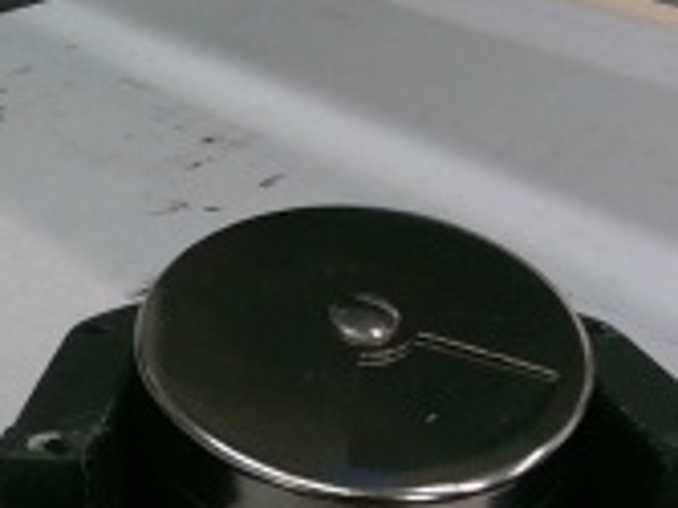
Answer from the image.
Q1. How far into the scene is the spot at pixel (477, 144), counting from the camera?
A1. Its depth is about 11.3 inches.

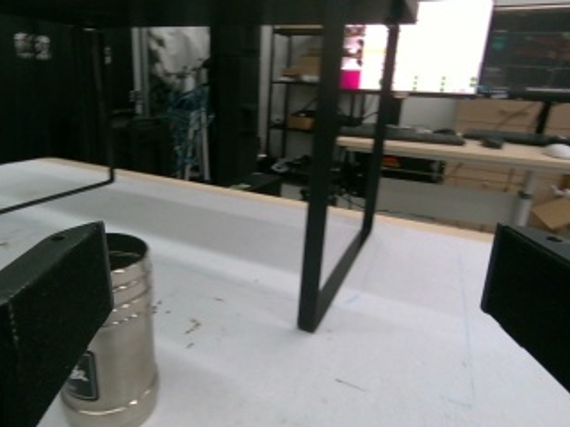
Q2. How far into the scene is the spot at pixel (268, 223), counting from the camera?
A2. Its depth is about 16.5 inches.

